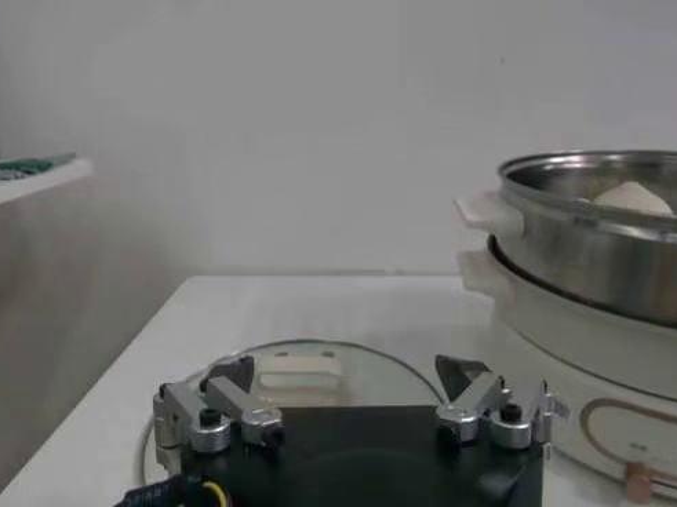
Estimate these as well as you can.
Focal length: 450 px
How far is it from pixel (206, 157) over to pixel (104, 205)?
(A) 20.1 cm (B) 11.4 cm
A
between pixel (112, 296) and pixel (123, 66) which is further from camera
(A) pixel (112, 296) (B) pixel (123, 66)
A
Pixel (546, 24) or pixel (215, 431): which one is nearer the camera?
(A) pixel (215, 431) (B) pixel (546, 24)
A
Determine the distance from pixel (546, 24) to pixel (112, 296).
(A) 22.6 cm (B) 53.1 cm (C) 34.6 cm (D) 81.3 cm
D
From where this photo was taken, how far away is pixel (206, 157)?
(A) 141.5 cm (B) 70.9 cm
B
